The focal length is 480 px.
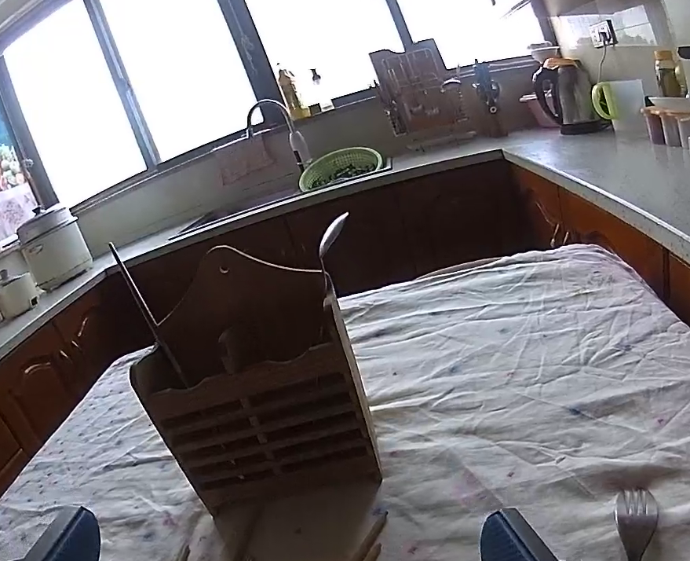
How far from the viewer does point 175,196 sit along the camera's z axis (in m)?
2.14

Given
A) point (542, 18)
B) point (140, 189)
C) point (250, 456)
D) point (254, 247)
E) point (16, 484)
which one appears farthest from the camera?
point (140, 189)

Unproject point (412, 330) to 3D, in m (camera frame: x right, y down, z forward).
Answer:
(0.078, 0.056, 0.552)

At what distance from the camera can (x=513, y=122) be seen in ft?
5.74

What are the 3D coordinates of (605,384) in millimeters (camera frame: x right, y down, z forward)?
(220, 76, 357)

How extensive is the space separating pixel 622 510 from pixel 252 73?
2.24 m

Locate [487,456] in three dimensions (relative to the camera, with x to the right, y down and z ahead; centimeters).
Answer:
(10.7, 12.3, 32.6)

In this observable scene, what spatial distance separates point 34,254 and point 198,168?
0.81m

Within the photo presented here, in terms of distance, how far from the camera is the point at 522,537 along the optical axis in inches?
3.56

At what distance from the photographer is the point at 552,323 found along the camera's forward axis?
47.5 centimetres

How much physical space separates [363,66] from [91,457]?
2.01 m

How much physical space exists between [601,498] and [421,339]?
11.38 inches

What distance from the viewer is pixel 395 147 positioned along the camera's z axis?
1.93m

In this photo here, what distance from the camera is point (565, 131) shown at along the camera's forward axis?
1.40 metres

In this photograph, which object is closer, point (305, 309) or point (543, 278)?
point (305, 309)

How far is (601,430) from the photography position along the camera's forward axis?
31.1 centimetres

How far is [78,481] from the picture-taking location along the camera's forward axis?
43.5 cm

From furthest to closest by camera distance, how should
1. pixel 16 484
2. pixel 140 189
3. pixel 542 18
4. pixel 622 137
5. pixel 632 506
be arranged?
pixel 140 189 > pixel 542 18 > pixel 622 137 > pixel 16 484 > pixel 632 506

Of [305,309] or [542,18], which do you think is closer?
[305,309]

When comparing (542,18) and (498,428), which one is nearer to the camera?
(498,428)

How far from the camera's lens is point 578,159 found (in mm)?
971

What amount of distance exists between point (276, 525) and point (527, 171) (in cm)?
112.9

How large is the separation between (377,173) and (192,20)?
135.0cm
